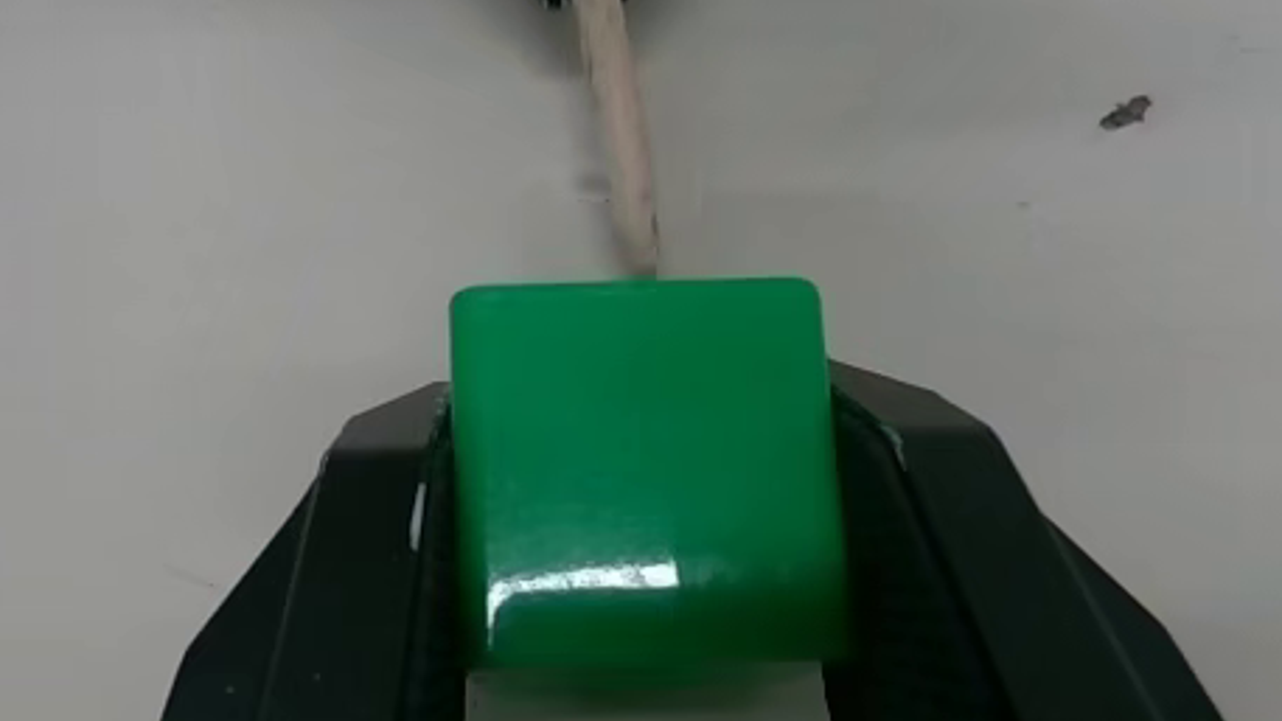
**how wide would u say the green cube is
(A) 27 millimeters
(B) 53 millimeters**
A

